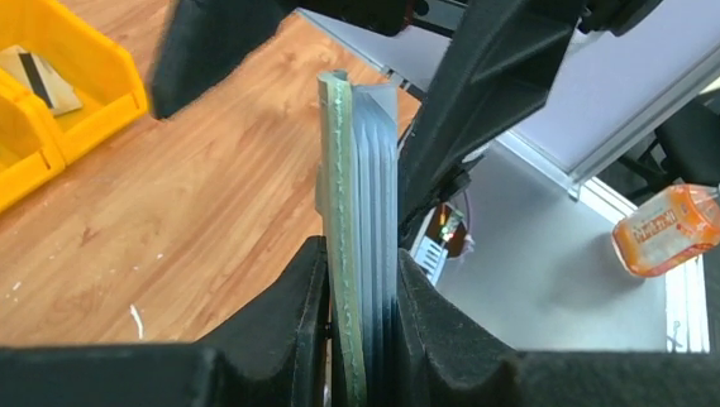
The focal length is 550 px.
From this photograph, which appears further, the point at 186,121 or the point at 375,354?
the point at 186,121

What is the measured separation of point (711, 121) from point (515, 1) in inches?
108.02

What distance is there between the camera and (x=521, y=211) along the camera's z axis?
2.794ft

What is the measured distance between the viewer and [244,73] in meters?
0.749

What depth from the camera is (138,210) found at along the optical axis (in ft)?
1.879

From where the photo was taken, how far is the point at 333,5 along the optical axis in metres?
0.188

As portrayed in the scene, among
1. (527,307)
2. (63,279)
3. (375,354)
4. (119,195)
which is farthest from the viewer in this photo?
(527,307)

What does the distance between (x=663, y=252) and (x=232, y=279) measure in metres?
0.644

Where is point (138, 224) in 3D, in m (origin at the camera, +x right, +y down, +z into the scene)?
(-0.227, 0.021, 0.563)

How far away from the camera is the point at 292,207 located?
661 mm

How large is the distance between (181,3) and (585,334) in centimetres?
76.2

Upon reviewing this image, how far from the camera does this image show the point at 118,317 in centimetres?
50.7

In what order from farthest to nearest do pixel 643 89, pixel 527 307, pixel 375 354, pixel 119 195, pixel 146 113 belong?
pixel 643 89, pixel 527 307, pixel 146 113, pixel 119 195, pixel 375 354

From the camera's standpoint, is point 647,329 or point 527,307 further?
point 647,329

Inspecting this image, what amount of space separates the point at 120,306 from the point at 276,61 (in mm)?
424

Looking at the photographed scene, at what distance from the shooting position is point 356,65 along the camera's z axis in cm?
86.9

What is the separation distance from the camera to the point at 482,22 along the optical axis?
0.395 ft

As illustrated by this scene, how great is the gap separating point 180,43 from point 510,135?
2.802ft

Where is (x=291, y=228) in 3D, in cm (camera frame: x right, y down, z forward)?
(-8.0, 2.8, 64.5)

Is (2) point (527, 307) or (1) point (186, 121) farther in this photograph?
(2) point (527, 307)

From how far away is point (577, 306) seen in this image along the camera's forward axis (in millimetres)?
790

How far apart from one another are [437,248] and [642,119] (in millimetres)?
400

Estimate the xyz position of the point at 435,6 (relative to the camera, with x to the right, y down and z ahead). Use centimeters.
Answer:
(2.6, -6.7, 18.4)
